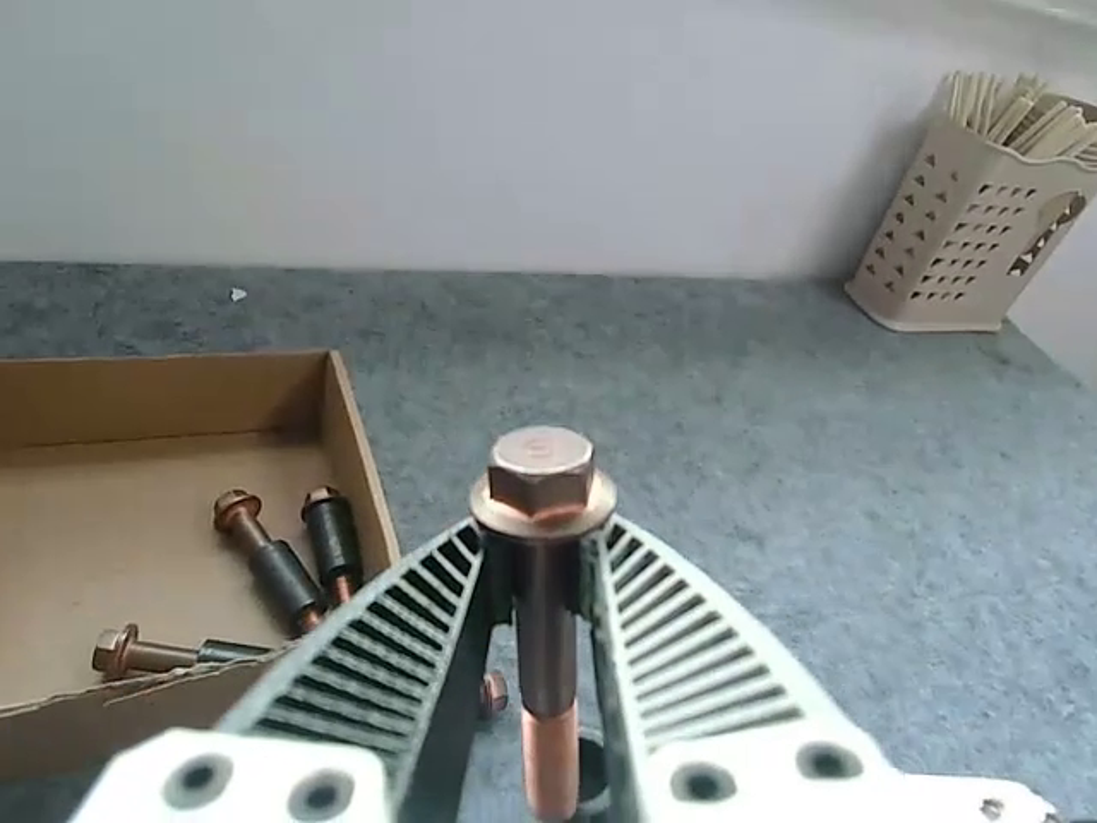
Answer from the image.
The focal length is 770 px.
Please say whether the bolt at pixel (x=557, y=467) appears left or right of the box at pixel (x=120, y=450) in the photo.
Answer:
right
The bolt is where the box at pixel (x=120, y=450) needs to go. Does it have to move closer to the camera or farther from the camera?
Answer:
closer
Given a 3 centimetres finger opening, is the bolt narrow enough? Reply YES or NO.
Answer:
YES
